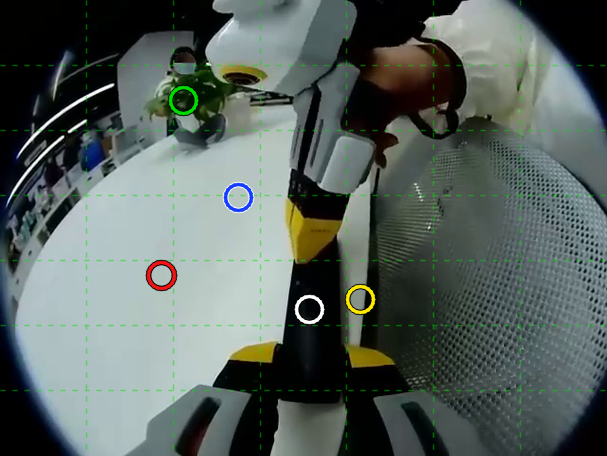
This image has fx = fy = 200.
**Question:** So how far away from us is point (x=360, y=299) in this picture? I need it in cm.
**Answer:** 14.8

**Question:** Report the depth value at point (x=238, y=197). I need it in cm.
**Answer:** 25.8

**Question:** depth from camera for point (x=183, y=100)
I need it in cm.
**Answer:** 39.6

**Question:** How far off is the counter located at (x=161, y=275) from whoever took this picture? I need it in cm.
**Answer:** 16.2

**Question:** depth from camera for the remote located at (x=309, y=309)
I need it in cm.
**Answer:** 12.5

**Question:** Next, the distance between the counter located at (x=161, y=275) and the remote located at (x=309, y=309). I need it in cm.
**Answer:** 15.9

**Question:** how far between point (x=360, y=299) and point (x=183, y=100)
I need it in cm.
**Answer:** 69.8

